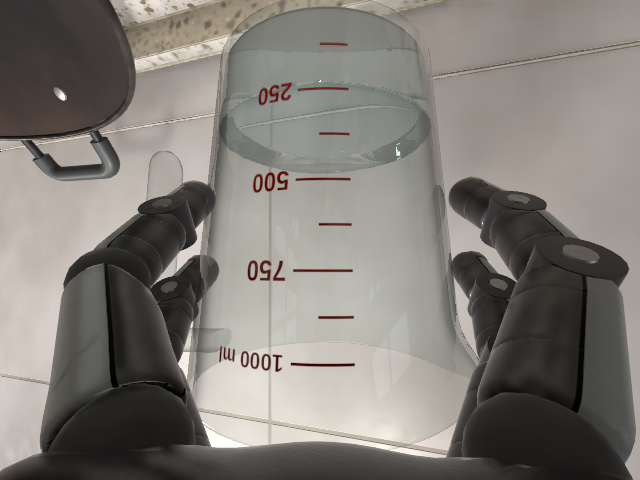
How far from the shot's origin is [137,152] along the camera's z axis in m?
0.335

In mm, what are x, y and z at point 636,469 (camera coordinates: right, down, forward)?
(210, 152, 197)

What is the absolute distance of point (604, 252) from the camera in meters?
0.070

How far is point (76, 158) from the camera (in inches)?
14.32

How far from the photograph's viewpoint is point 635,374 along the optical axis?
0.199 meters

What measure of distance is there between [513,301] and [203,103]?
336 mm

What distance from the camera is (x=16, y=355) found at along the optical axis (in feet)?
1.245

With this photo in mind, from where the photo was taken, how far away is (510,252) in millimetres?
85

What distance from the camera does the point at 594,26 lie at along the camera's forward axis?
0.215 meters

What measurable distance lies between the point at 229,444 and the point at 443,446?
194mm

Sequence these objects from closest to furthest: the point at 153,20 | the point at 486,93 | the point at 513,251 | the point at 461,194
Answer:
the point at 513,251 → the point at 461,194 → the point at 486,93 → the point at 153,20

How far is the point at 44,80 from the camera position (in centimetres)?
21.7

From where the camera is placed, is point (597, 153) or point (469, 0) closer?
point (597, 153)

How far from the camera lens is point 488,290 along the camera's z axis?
0.116 meters

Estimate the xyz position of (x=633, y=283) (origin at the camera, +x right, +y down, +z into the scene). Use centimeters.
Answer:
(21.3, 3.0, 20.2)

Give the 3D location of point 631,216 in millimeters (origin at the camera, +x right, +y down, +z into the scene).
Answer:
(214, -16, 204)

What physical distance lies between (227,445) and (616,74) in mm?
441

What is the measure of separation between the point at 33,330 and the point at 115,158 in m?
0.283

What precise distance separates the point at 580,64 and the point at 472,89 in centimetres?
7.2

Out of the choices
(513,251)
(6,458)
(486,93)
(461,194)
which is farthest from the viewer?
(6,458)

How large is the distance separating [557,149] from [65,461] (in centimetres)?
28.9

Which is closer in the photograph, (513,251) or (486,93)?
(513,251)

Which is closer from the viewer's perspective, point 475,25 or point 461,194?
point 461,194
